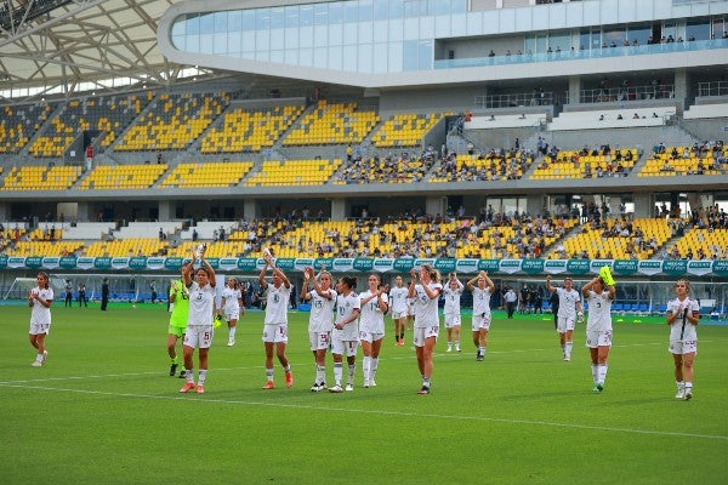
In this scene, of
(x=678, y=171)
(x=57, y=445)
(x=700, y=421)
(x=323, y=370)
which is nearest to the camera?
(x=57, y=445)

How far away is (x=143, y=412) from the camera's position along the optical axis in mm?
19062

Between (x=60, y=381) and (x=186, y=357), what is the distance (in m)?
3.30

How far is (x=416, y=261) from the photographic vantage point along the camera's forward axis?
225 feet

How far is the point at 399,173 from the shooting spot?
79.3m

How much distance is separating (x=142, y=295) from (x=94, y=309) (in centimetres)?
1097

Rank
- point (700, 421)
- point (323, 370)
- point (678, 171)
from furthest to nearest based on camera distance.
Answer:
point (678, 171) → point (323, 370) → point (700, 421)

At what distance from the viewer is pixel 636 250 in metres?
67.8

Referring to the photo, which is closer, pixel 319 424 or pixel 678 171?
pixel 319 424

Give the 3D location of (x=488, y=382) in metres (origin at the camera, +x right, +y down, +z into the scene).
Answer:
(2.60, 2.93, 25.12)

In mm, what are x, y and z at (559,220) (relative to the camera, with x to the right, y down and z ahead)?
(11986, -1373, 73625)

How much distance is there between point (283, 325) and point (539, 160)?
54679 mm

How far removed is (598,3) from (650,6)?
10.9ft

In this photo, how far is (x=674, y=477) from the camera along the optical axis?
527 inches

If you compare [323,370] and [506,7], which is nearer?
[323,370]

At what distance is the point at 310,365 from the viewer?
29.5 metres

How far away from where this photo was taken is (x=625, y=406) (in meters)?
20.5

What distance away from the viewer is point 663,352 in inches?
1421

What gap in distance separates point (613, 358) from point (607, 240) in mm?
37255

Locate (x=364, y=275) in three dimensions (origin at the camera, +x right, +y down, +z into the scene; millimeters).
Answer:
(37, 2015, 72688)

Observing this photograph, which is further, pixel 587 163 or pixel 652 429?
pixel 587 163

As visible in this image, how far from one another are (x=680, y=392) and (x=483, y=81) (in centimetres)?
5984

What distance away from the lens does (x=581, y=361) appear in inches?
1247
